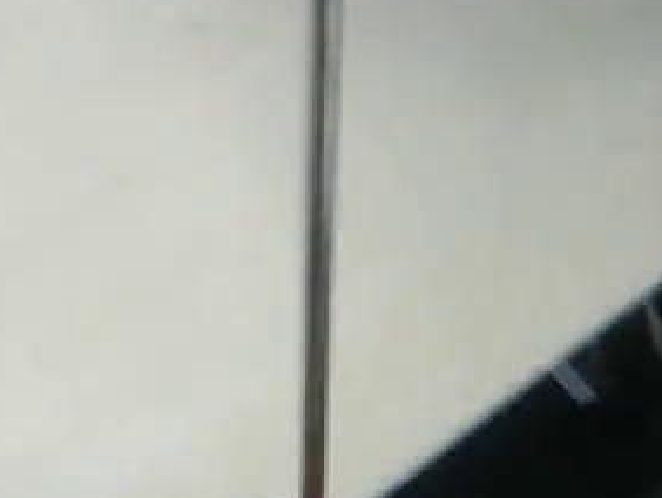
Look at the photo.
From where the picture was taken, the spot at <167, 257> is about 21.4 cm away.
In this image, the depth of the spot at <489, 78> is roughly 24.3 cm.
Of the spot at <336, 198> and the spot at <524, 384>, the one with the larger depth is the spot at <524, 384>.
